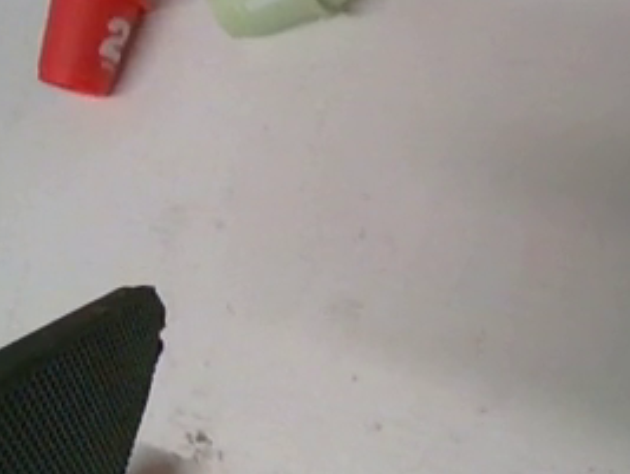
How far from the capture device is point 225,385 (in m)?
0.295

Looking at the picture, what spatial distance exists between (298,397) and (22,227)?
128mm

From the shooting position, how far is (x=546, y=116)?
280 mm

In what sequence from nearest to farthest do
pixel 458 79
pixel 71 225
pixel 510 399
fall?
pixel 510 399 < pixel 458 79 < pixel 71 225

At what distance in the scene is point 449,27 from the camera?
302 millimetres

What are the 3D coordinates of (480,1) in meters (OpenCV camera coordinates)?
(0.055, -0.078, 0.301)

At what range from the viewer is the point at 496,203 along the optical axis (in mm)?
278

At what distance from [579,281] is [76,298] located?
170 mm

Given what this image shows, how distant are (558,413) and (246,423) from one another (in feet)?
0.311

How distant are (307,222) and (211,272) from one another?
0.036 meters

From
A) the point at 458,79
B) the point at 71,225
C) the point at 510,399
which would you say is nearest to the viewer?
the point at 510,399

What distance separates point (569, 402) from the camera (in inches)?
9.94

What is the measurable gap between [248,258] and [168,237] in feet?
0.106

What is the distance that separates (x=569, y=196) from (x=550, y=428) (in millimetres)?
68

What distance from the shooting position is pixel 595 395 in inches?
9.84

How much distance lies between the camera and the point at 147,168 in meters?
0.332

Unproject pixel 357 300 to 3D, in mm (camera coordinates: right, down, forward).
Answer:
(14, 19, 286)

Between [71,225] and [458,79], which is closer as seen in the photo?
[458,79]

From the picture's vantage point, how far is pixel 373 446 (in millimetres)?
271

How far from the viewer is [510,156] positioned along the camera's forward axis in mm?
280

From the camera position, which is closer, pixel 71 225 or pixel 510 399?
pixel 510 399

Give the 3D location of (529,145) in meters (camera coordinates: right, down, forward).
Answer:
(0.066, -0.028, 0.279)

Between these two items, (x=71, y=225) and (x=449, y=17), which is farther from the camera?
(x=71, y=225)
